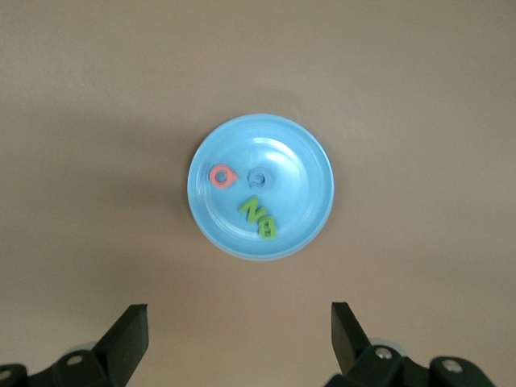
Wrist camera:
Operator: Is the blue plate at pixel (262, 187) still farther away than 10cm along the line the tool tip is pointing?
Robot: yes
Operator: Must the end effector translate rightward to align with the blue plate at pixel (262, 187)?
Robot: yes
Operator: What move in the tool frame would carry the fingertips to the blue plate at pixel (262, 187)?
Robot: right: 1.7cm, up: 3.8cm, forward: 28.0cm
